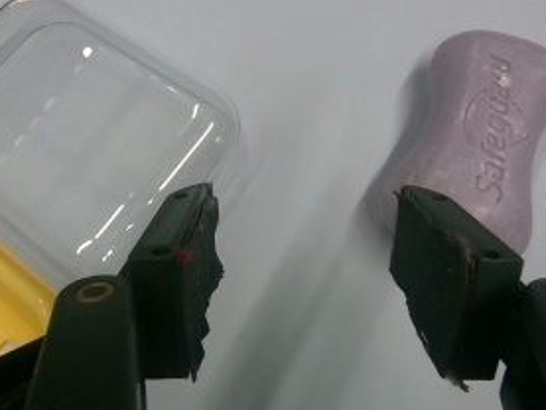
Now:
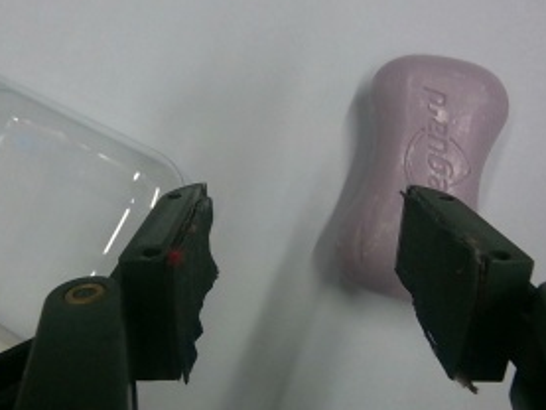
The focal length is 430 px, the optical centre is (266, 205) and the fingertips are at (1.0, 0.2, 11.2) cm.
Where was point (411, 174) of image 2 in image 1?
[470, 129]
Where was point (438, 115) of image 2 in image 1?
[501, 80]
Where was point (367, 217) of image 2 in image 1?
[422, 166]
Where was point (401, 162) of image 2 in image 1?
[461, 117]
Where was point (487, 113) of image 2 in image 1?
out of view
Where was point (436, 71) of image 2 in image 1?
[502, 43]
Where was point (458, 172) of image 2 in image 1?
[517, 133]
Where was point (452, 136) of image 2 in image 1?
[513, 101]
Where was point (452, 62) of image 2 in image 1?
[517, 39]
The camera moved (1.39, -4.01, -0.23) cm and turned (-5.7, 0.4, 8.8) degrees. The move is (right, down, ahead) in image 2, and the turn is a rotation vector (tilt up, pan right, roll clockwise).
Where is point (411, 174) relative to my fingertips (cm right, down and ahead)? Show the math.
In image 1: (470, 129)
Lens distortion: small
Corrected for the turn = (470, 129) rotated by (5.7, -0.4, -8.8) degrees = (454, 53)
Parallax in y = 53 − 174 = -121 px
Pixels from centre = 53 − 205 = -152 px
Depth = (focal length × move down − pixels from centre × move ahead) / parallax = (430 × (-4.01) − (-152) × (-0.23)) / (-121) = (-1724.3 − 34.96) / (-121) = -1759.26 / (-121) = 14.5 cm
Right of the camera = (x − centre x) × depth / focal length = (411 − 266) × 14.5 / 430 = 4.9 cm
Down from the camera = (y − centre y) × depth / focal length = (174 − 205) × 14.5 / 430 = -1.0 cm
Offset = (right, down, depth) − fingertips = (4.9, -1.0, 14.5) − (1.0, 0.2, 11.2) = (3.9, -1.2, 3.3) cm
Would closing now pinch that exact spot? no
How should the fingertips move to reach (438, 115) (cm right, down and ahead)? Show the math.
In image 1: (501, 80)
Lens distortion: small
Corrected for the turn = (501, 80) rotated by (5.7, -0.4, -8.8) degrees = (480, -3)
Parallax in y = -3 − 115 = -118 px
Pixels from centre = -3 − 205 = -208 px
Depth = (focal length × move down − pixels from centre × move ahead) / parallax = (430 × (-4.01) − (-208) × (-0.23)) / (-118) = (-1724.3 − 47.84) / (-118) = -1772.14 / (-118) = 15.0 cm
Right of the camera = (x − centre x) × depth / focal length = (438 − 266) × 15.0 / 430 = 6.0 cm
Down from the camera = (y − centre y) × depth / focal length = (115 − 205) × 15.0 / 430 = -3.1 cm
Offset = (right, down, depth) − fingertips = (6.0, -3.1, 15.0) − (1.0, 0.2, 11.2) = (5.0, -3.3, 3.8) cm
Would closing now pinch that exact spot? no
